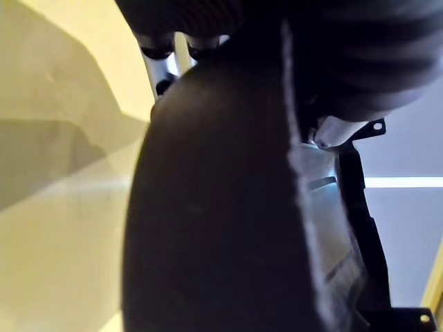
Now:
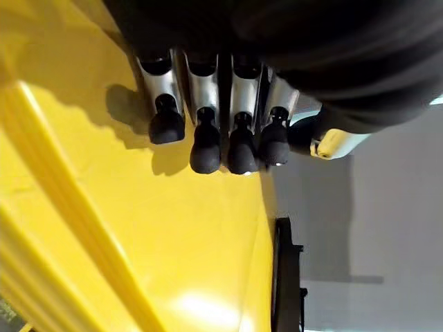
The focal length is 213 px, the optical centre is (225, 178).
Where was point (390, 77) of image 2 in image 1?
on the gripper
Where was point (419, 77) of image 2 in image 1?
on the gripper
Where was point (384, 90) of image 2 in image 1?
on the gripper
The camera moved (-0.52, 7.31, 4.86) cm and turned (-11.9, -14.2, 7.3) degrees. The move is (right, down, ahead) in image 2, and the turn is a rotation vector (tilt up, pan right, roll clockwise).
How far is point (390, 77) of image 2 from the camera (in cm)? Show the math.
In image 1: it moves with the camera, so can't triangulate
Estimated depth ≈ 4.6 cm
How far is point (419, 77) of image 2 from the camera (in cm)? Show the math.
In image 1: it moves with the camera, so can't triangulate
Estimated depth ≈ 4.6 cm
